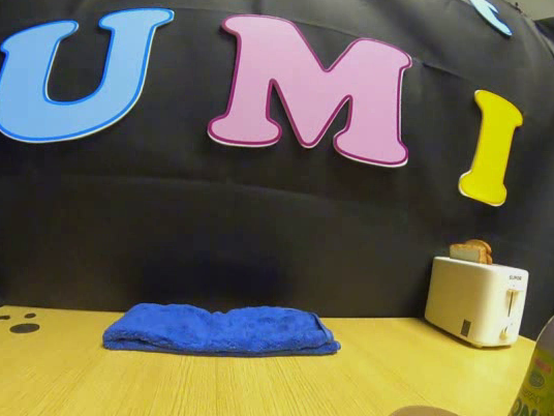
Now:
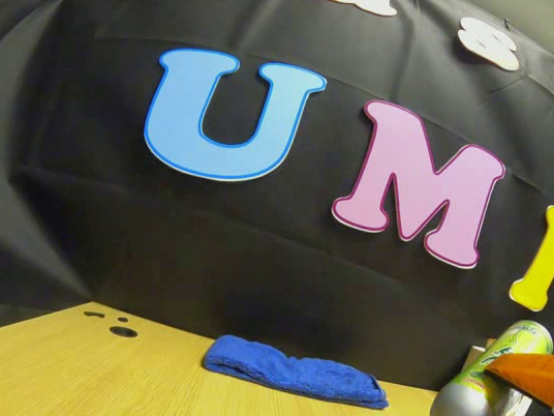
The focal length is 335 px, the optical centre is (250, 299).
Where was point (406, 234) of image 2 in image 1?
[308, 140]
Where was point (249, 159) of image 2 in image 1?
[102, 107]
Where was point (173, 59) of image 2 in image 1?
[13, 42]
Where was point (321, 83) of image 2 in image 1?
[168, 15]
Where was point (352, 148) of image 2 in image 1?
[218, 67]
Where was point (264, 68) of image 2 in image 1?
[104, 20]
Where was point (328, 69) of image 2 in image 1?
[176, 3]
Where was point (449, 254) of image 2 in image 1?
[369, 153]
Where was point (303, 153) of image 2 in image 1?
[161, 85]
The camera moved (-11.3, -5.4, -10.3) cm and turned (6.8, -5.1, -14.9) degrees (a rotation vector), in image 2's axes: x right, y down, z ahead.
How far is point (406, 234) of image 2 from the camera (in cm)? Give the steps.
Same point in image 1: (308, 140)
Lens distortion: too large to triangulate
Depth by eye ≈ 65.1 cm
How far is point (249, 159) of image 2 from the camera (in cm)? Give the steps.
Same point in image 1: (102, 107)
Lens distortion: too large to triangulate
Depth by eye ≈ 61.0 cm
